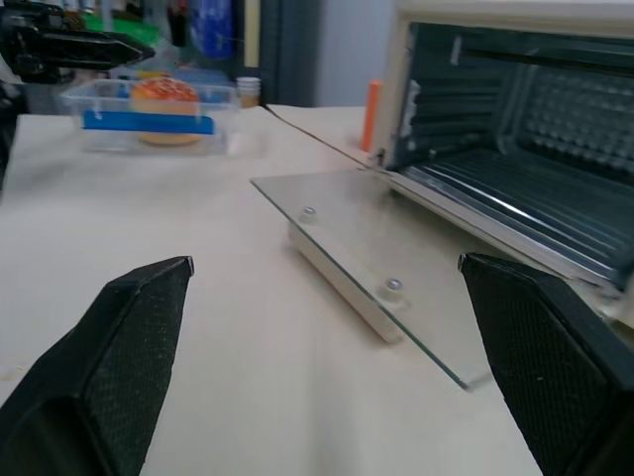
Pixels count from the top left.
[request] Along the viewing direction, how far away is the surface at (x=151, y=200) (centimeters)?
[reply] Approximately 37.4 centimeters.
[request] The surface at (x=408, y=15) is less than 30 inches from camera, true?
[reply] Yes.
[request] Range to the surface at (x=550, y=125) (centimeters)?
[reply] Approximately 44.4 centimeters.
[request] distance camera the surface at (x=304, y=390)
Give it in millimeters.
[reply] Approximately 199 millimeters.
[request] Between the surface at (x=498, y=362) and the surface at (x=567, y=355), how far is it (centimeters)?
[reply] Approximately 2.2 centimeters.
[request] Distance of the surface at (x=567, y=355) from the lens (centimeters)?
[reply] Approximately 6.3 centimeters.
